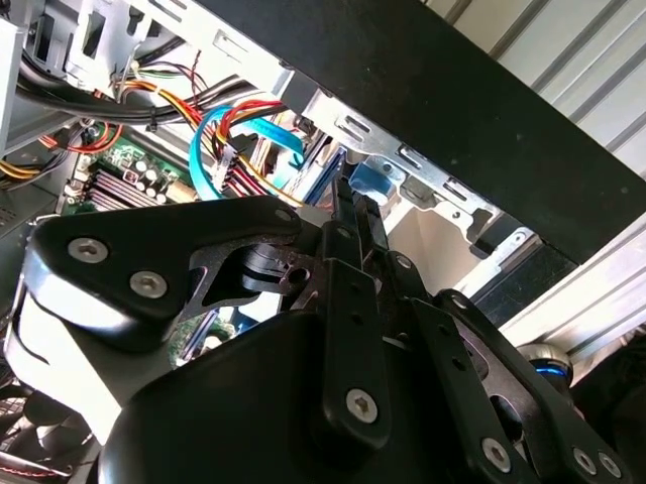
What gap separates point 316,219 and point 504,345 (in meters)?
0.066

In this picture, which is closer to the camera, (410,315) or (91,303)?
(91,303)

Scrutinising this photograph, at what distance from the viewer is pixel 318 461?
2.43 inches

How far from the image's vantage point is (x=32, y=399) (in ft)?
1.122

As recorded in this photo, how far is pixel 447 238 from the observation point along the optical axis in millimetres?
237

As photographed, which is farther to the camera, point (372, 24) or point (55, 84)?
point (55, 84)

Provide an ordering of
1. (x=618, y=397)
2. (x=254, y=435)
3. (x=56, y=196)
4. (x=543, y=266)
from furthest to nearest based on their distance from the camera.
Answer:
(x=618, y=397) → (x=56, y=196) → (x=543, y=266) → (x=254, y=435)

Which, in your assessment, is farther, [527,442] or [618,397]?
[618,397]

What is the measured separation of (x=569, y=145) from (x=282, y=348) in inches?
4.56

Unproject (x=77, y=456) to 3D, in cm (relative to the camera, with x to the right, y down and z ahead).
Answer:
(-20.8, 18.5, 33.7)

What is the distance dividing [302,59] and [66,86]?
15.9 cm

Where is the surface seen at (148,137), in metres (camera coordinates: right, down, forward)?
(-0.137, -0.081, 0.316)

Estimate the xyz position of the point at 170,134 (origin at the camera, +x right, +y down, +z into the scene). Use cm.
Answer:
(-12.0, -8.3, 31.5)

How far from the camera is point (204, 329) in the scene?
41.3 centimetres

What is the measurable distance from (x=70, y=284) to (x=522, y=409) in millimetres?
100

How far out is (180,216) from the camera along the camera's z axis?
90mm

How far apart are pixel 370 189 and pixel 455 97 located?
0.151 ft

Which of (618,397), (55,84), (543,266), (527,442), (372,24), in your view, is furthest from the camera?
(618,397)

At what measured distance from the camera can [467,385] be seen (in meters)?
0.080

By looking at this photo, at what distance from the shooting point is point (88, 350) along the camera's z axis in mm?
66

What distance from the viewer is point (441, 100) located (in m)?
0.125

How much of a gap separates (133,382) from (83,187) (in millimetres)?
303

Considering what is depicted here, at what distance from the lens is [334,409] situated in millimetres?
62
